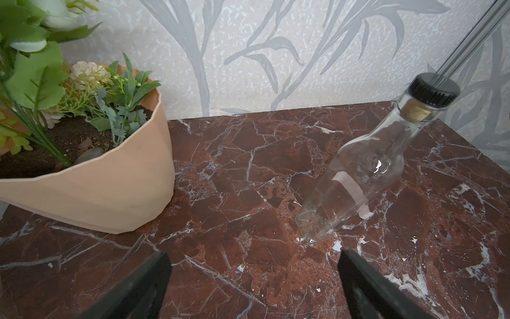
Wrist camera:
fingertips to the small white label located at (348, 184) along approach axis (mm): 101
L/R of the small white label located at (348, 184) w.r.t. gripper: right
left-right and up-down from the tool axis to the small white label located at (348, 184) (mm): 103 to the right and 24 down
